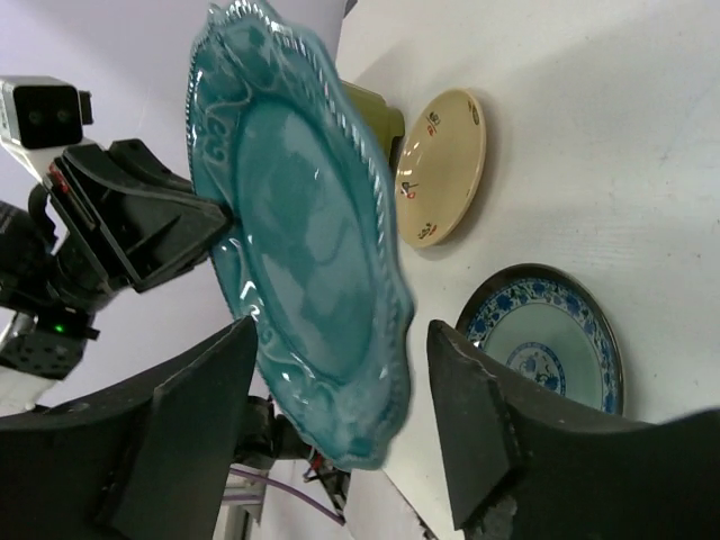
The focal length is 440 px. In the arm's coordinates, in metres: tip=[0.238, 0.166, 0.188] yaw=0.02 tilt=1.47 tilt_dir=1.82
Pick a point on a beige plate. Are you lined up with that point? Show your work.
Beige plate: pixel (443, 151)
Spot straight below the gripper: (669, 373)
Gap right in the picture ≈ -0.146 m
Gap up in the picture ≈ 0.248 m
Picture right, in the arm's axes = (cos(yaw), sin(yaw)) = (cos(0.02), sin(0.02)) = (1.000, 0.020)
Picture up, in the arm's axes = (-sin(yaw), cos(yaw)) = (-0.020, 1.000)
Move = gap right × picture right + gap up × picture up = -0.146 × (1.000, 0.020) + 0.248 × (-0.020, 1.000) = (-0.151, 0.245) m
Target = tip + move = (0.238, 0.166) + (-0.151, 0.245) = (0.087, 0.411) m
Distance to move = √((-0.151)² + 0.245²) = 0.288 m
Lined up (within 0.02 m)? 0.288 ≥ 0.02, so no
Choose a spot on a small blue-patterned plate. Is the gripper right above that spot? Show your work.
Small blue-patterned plate: pixel (533, 320)
Spot straight below the gripper: (669, 373)
Gap right in the picture ≈ -0.074 m
Gap up in the picture ≈ 0.050 m
Picture right, in the arm's axes = (cos(yaw), sin(yaw)) = (cos(0.02), sin(0.02)) = (1.000, 0.020)
Picture up, in the arm's axes = (-sin(yaw), cos(yaw)) = (-0.020, 1.000)
Move = gap right × picture right + gap up × picture up = -0.074 × (1.000, 0.020) + 0.050 × (-0.020, 1.000) = (-0.075, 0.049) m
Target = tip + move = (0.238, 0.166) + (-0.075, 0.049) = (0.163, 0.215) m
Distance to move = √((-0.075)² + 0.049²) = 0.090 m
Lined up (within 0.02 m)? 0.090 ≥ 0.02, so no
